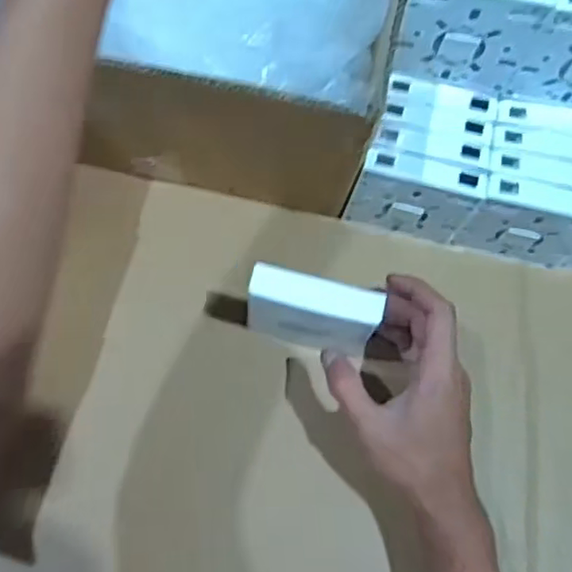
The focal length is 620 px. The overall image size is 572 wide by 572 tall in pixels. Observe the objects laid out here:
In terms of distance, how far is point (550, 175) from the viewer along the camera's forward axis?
447mm

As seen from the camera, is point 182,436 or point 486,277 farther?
point 486,277

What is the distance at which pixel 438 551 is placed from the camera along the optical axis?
15.14 inches

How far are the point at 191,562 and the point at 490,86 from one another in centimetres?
39.4

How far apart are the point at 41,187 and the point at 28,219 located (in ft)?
0.052

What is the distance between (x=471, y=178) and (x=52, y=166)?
289 mm

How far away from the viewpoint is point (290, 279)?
401mm

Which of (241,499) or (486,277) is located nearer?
(241,499)

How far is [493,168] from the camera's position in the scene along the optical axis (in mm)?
444

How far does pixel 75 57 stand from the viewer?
26.3 cm

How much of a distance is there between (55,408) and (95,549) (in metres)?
0.099

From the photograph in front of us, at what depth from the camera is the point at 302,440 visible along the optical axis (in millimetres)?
453

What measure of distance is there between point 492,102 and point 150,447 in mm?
353

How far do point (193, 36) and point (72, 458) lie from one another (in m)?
0.317

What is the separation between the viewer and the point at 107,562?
41.8 cm

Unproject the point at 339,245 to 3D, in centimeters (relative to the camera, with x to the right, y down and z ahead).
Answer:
(4.0, -3.4, 49.7)

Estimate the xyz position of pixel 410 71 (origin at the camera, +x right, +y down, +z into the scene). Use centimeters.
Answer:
(9.0, -16.0, 46.1)

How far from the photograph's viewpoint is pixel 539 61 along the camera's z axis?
0.428 metres

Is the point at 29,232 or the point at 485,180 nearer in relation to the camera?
the point at 29,232

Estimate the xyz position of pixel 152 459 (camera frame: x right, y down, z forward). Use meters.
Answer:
(-0.097, 0.123, 0.443)

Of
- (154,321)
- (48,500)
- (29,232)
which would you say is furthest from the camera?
(154,321)

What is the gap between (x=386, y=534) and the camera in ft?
1.426

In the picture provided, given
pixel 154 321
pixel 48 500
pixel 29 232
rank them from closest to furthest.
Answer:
pixel 29 232 → pixel 48 500 → pixel 154 321
